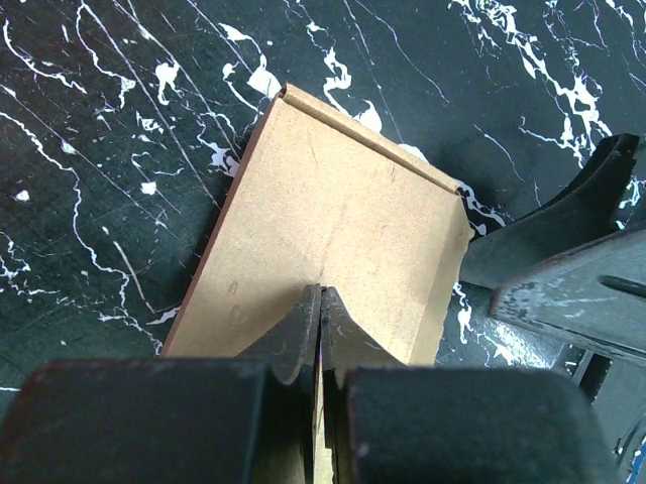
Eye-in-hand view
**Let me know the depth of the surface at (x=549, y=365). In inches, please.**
In this image, the depth of the surface at (x=549, y=365) is roughly 10.2 in.

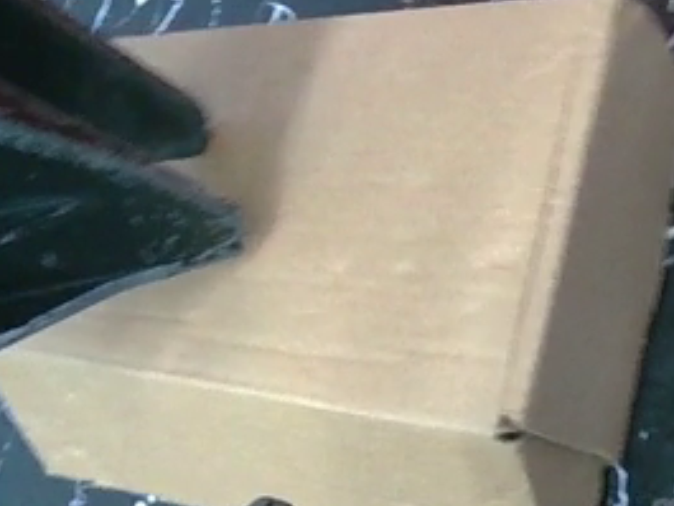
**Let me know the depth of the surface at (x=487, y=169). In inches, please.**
In this image, the depth of the surface at (x=487, y=169) is roughly 8.0 in.

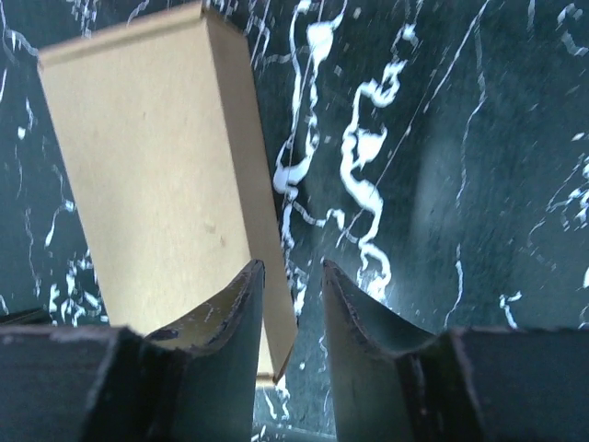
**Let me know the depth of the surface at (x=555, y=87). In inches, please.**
In this image, the depth of the surface at (x=555, y=87) is roughly 6.9 in.

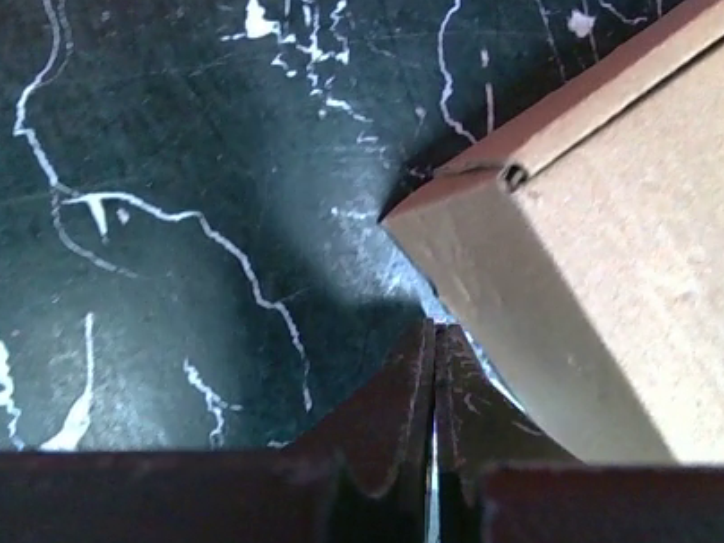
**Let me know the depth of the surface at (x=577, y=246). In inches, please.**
In this image, the depth of the surface at (x=577, y=246) is roughly 4.4 in.

